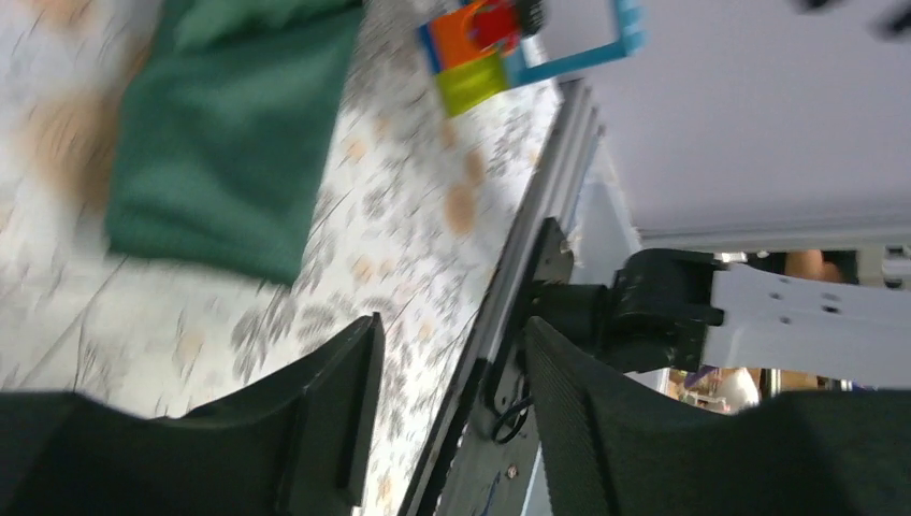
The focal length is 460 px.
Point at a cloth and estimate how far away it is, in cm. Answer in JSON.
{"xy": [229, 110], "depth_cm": 17.6}
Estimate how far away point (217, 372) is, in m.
0.197
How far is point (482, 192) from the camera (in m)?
0.372
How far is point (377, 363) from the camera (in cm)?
13.4
